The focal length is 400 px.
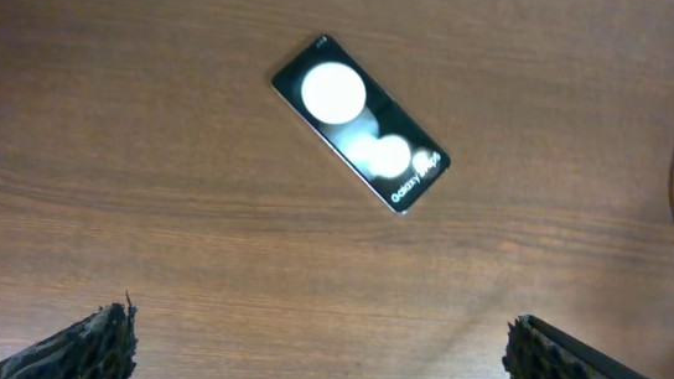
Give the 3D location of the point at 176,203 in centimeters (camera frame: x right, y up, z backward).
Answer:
(-13.3, -1.2, -33.0)

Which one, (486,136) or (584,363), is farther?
(486,136)

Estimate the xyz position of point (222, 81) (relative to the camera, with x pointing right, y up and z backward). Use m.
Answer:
(-0.101, 0.095, -0.351)

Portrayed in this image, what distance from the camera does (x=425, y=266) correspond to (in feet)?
1.141

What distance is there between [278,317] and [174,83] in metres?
0.218

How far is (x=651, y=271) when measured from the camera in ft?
1.223

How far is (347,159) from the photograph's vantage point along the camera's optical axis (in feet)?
1.144

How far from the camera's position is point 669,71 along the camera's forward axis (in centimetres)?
41.0

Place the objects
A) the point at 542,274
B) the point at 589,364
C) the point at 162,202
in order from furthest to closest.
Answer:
the point at 542,274 → the point at 162,202 → the point at 589,364

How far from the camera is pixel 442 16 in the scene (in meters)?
0.388

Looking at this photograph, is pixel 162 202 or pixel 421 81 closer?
pixel 162 202

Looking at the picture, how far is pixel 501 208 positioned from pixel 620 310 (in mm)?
141

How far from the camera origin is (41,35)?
1.109ft

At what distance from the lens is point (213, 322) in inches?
12.57

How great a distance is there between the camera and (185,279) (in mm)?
322

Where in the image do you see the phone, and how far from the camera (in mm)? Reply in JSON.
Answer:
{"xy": [362, 125], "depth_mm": 353}

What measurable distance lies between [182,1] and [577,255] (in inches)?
16.72

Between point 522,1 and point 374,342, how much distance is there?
0.355 meters
